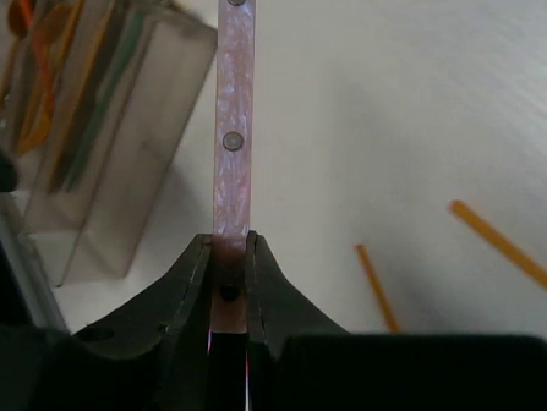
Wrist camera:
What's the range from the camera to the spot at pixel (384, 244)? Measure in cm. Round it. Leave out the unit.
27
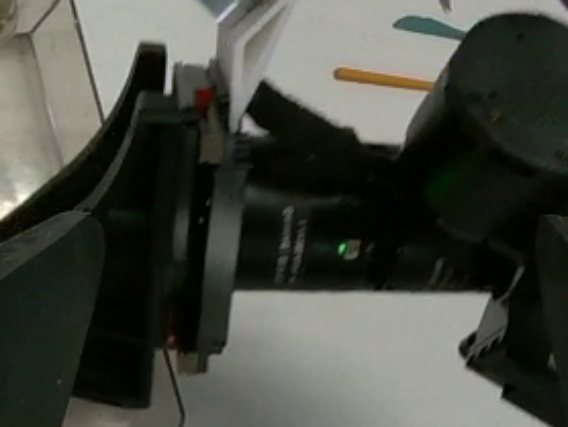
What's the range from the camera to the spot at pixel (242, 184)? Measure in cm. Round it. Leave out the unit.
25
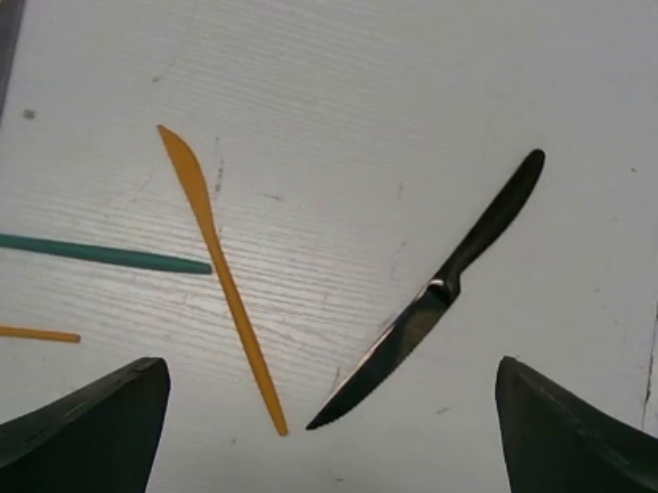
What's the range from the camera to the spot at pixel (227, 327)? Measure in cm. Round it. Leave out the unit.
35
